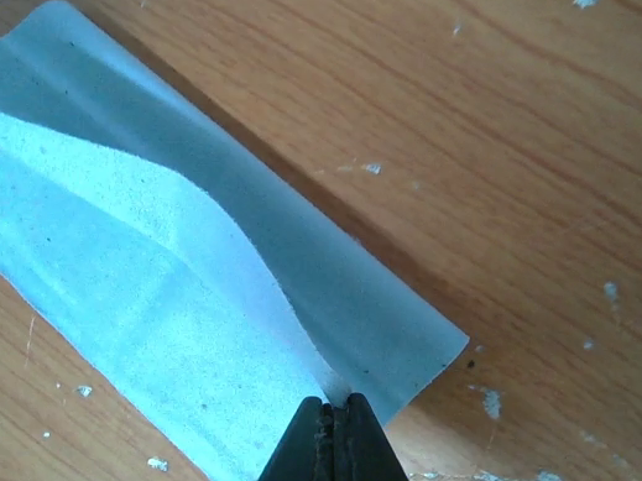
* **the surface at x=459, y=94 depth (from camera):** 11 cm
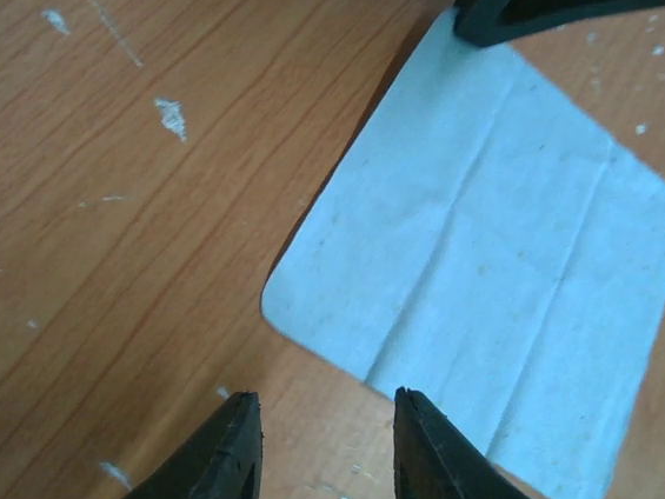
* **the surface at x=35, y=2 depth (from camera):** 12 cm
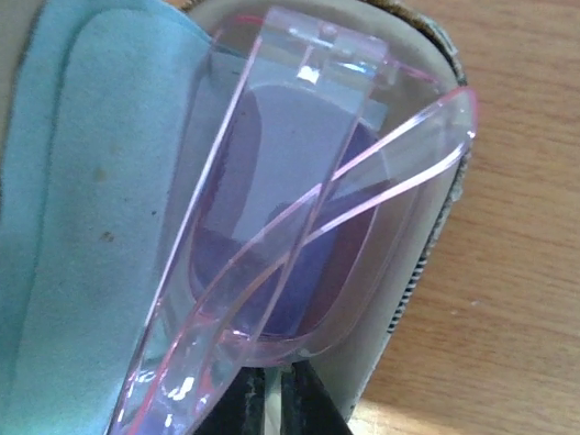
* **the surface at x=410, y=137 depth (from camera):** 9 cm
